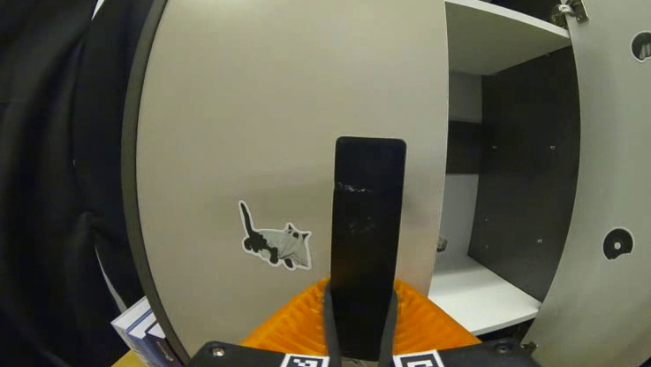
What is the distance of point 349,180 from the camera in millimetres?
99

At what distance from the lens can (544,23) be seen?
11.5 centimetres

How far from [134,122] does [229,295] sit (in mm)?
106

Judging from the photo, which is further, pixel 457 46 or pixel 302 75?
pixel 457 46

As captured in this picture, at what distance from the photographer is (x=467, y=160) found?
0.285 meters

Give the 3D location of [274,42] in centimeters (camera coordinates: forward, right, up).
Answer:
(10.8, -2.4, 6.9)

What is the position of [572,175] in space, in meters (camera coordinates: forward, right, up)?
(0.142, 0.171, -0.002)

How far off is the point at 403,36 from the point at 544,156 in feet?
0.543

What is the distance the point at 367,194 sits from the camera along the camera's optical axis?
9.9cm

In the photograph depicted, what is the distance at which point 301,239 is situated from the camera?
0.122 metres

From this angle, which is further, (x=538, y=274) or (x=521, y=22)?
(x=538, y=274)

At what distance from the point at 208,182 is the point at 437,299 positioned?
0.676ft

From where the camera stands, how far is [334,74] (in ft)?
0.359

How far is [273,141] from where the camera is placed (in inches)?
4.55

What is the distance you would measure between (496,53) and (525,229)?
0.176 metres

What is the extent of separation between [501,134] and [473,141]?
0.045m

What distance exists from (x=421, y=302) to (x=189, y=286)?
11.4cm

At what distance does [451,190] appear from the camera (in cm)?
29.6

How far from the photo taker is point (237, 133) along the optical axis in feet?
0.380

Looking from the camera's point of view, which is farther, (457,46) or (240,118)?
(457,46)

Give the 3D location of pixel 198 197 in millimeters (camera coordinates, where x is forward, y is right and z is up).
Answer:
(121, -59, -9)
